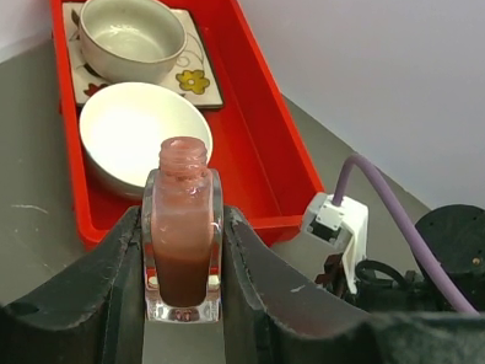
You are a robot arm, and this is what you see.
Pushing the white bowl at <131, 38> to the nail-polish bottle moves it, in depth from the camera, closer
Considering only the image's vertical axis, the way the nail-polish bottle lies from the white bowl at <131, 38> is down.
